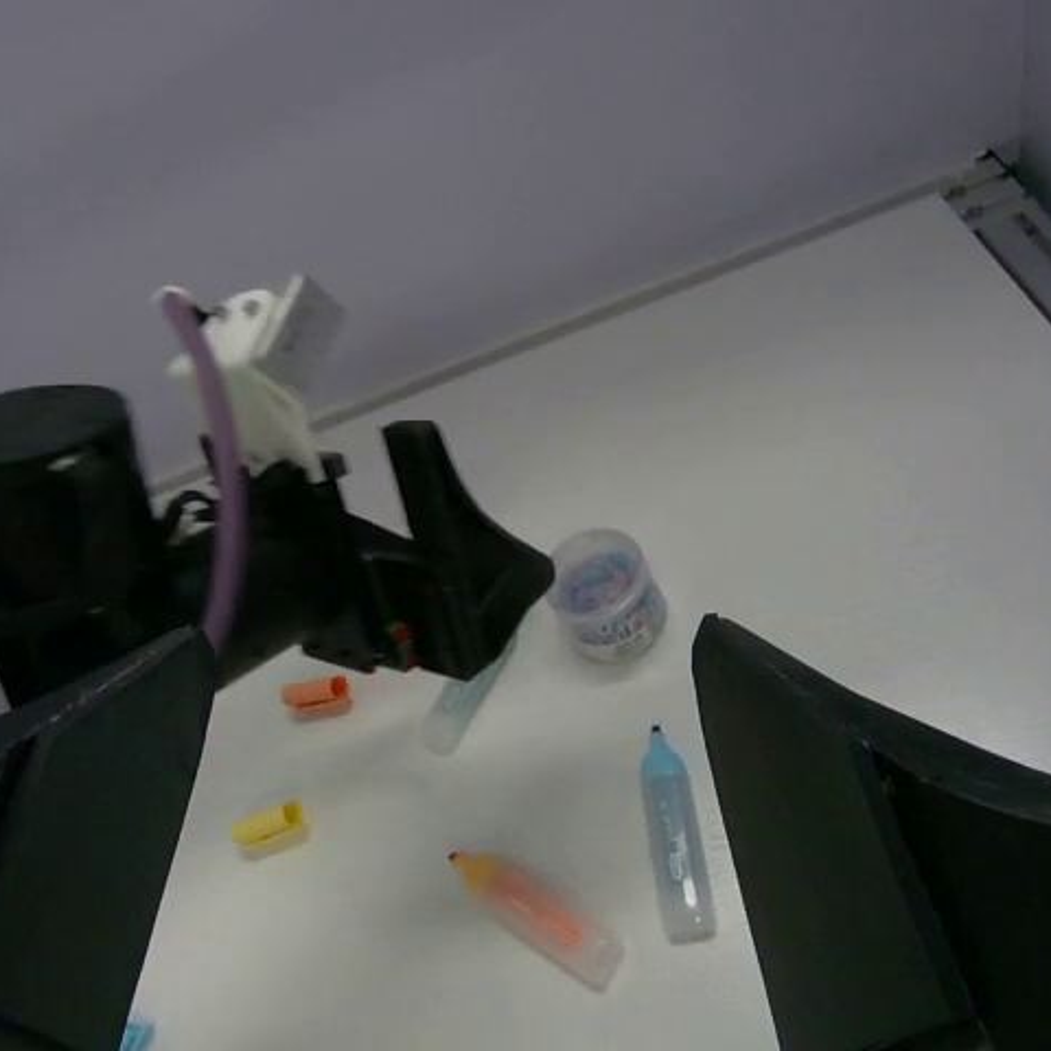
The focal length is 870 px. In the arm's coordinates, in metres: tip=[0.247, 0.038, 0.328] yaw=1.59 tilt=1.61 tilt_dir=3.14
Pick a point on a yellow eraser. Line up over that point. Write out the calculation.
Yellow eraser: pixel (274, 830)
Going straight down, the gripper lands at: (777, 1035)
Error right in the picture ≈ -0.257 m
Error up in the picture ≈ 0.129 m
Picture right, in the arm's axes = (cos(yaw), sin(yaw)) = (cos(1.59), sin(1.59)) = (-0.019, 1.000)
Picture up, in the arm's axes = (-sin(yaw), cos(yaw)) = (-1.000, -0.019)
Move = error right × picture right + error up × picture up = -0.257 × (-0.019, 1.000) + 0.129 × (-1.000, -0.019) = (-0.124, -0.259) m
New position = tip + move = (0.247, 0.038) + (-0.124, -0.259) = (0.123, -0.221) m
Distance to move = √((-0.124)² + (-0.259)²) = 0.287 m
Lined up before the move (within 0.02 m)? 0.287 ≥ 0.02, so no
